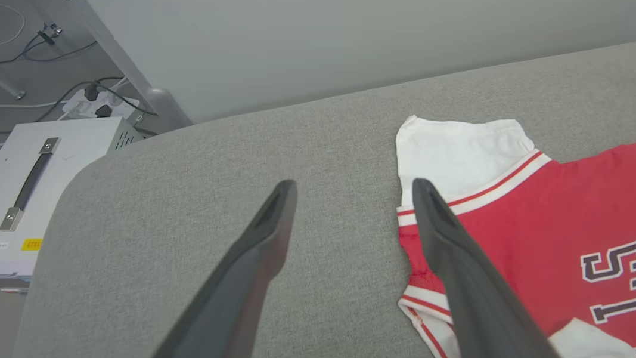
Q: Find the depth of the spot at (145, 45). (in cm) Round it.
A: approximately 48 centimetres
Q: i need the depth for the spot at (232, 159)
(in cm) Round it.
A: approximately 32 centimetres
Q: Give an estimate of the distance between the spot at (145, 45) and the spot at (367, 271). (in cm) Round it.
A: approximately 50 centimetres
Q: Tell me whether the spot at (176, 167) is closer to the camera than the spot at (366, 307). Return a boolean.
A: false
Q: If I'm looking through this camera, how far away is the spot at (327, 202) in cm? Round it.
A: approximately 28 centimetres
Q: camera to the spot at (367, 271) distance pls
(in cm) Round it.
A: approximately 24 centimetres
